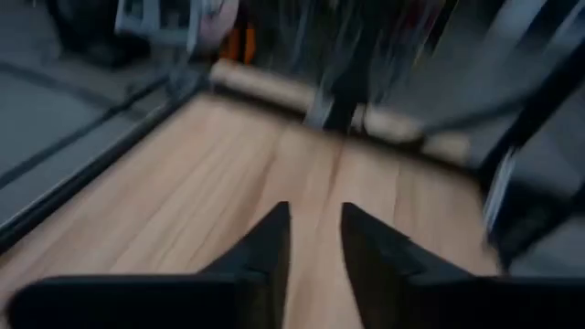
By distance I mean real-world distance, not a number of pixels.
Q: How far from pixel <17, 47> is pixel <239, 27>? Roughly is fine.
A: It comes to 173 centimetres.
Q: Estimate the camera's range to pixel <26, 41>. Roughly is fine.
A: I'd say 238 centimetres.
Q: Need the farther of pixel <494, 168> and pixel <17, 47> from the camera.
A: Pixel <17, 47> is farther.
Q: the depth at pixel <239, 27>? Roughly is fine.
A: Roughly 245 centimetres.
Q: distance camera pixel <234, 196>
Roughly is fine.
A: Close to 54 centimetres.
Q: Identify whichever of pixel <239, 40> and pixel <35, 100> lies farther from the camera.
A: It would be pixel <239, 40>.
